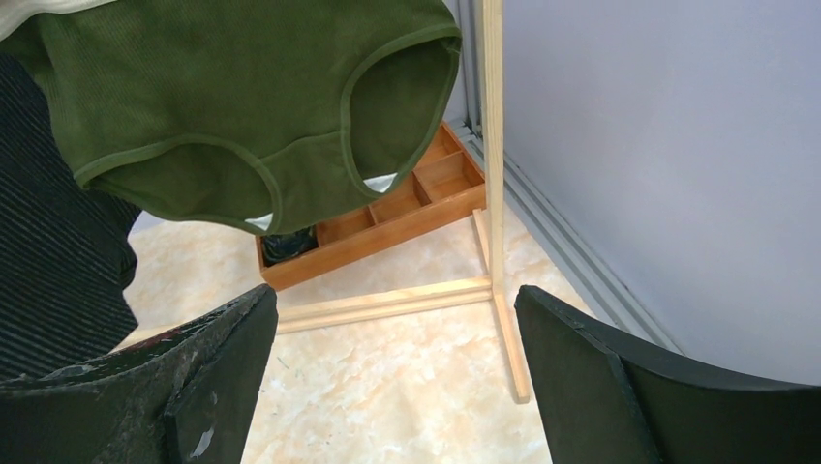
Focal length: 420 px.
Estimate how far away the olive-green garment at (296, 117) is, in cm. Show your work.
Real size: about 26.0 cm
Edges: (51, 117), (440, 117)
Apparent size = 440 - 51 = 389 px
Depth = focal length * real size / apparent size = 420 * 26.0 / 389 = 28.1 cm
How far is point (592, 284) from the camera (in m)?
0.532
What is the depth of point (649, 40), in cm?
36.8
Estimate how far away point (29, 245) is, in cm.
29.4
